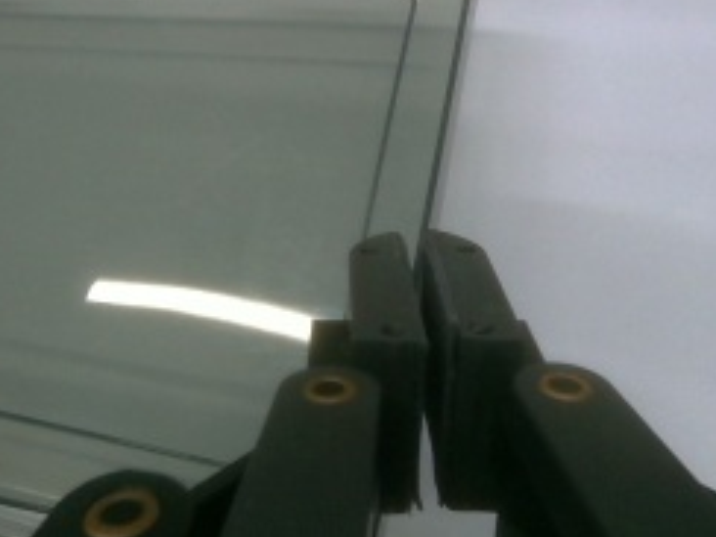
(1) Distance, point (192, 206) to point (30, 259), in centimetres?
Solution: approx 4.6 cm
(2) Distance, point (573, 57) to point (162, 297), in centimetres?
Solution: approx 11.8 cm
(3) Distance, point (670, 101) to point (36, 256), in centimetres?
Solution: approx 16.5 cm
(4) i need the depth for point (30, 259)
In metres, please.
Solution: It's about 0.168 m away.
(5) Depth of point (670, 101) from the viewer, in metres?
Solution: Roughly 0.150 m.
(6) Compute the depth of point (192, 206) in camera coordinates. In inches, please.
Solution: 6.5 in from the camera.
